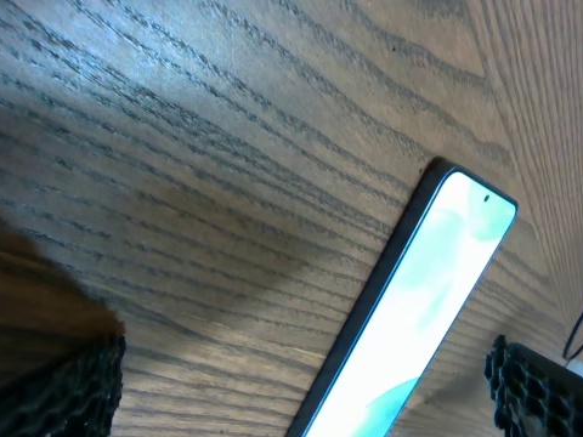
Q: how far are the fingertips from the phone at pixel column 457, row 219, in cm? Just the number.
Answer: 8.9
